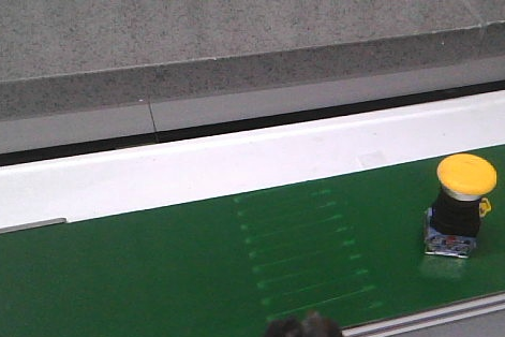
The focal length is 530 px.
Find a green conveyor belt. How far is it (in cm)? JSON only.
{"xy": [69, 308], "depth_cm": 36.0}
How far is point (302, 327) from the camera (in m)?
0.107
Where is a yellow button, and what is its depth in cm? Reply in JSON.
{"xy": [464, 174], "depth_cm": 35.7}
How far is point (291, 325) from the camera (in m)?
0.107
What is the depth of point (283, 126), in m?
0.615
